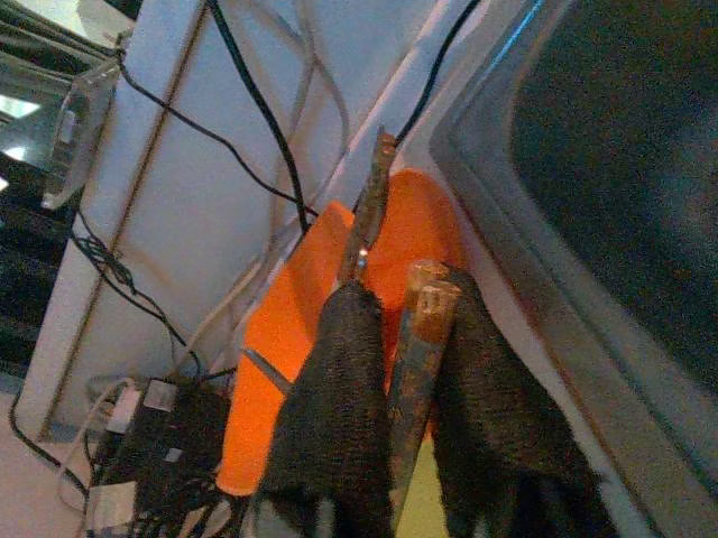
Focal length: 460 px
**Question:** How far is the wooden sticks at (x=414, y=371) from where the picture was taken?
(A) 78 millimetres (B) 153 millimetres
**Answer:** A

**Question:** How far is pixel (x=163, y=64) from where the picture was taken?
(A) 193 millimetres (B) 362 millimetres
**Answer:** B

**Question:** How far is pixel (x=487, y=251) from where the picture was taken?
(A) 527 millimetres (B) 258 millimetres
**Answer:** B

**Question:** How far is pixel (x=71, y=281) from where the picture was taken?
(A) 106 millimetres (B) 481 millimetres (C) 50 millimetres (D) 226 millimetres
**Answer:** B

**Question:** How far is pixel (x=408, y=87) from where the picture was taken?
(A) 409 millimetres (B) 250 millimetres
**Answer:** A

**Question:** How far is pixel (x=90, y=317) from where the picture was taken?
(A) 119 millimetres (B) 252 millimetres (C) 531 millimetres (D) 57 millimetres
**Answer:** C

**Question:** Estimate how far from the lens pixel (x=46, y=362) is.
(A) 294 millimetres (B) 154 millimetres (C) 560 millimetres
**Answer:** C

